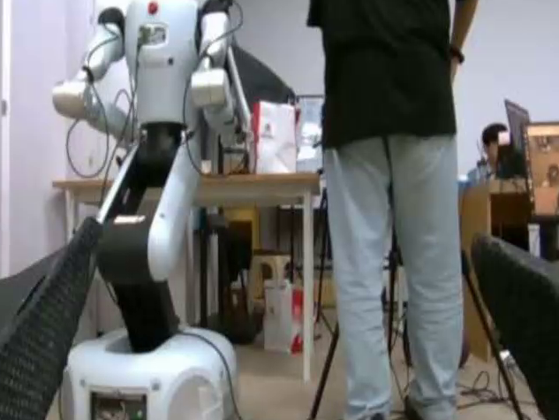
(1) Give the depth of the surface at x=279, y=299 relative to the camera.
[A] 3.56 meters [B] 2.42 meters
Solution: B
(2) How far away does the surface at x=160, y=36 sit from the point where this was shot?
[A] 3.01 meters [B] 5.92 meters [C] 11.62 meters [D] 1.53 meters
Solution: D
(3) Say which is more distant from the camera: the surface at x=85, y=155 or the surface at x=352, y=165.
[A] the surface at x=85, y=155 [B] the surface at x=352, y=165
Solution: A
(4) Camera distance of the surface at x=428, y=103?
[A] 0.70 meters [B] 1.24 meters
Solution: B
